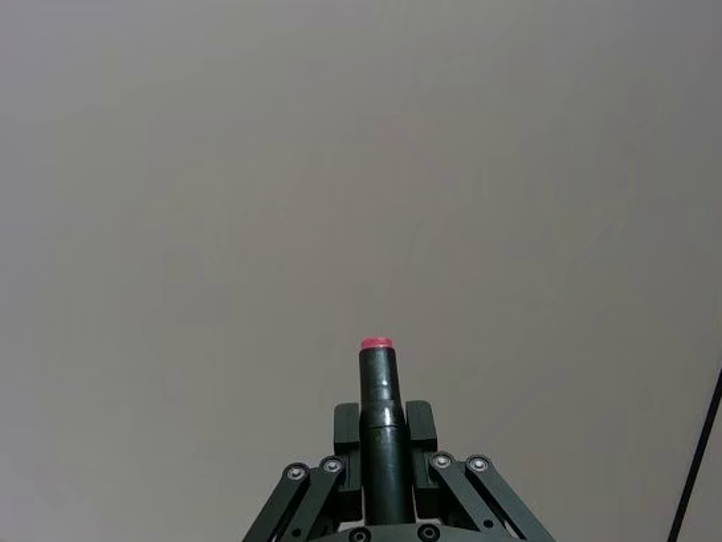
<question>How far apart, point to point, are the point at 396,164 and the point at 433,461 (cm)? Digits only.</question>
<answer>17.5</answer>
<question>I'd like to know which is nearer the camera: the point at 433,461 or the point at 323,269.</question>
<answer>point at 433,461</answer>
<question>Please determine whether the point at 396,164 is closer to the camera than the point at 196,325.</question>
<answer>yes</answer>
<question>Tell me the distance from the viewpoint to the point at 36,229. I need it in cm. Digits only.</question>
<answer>33.9</answer>
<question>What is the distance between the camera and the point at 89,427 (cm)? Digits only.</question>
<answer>35.6</answer>
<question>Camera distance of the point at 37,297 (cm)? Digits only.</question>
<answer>34.8</answer>
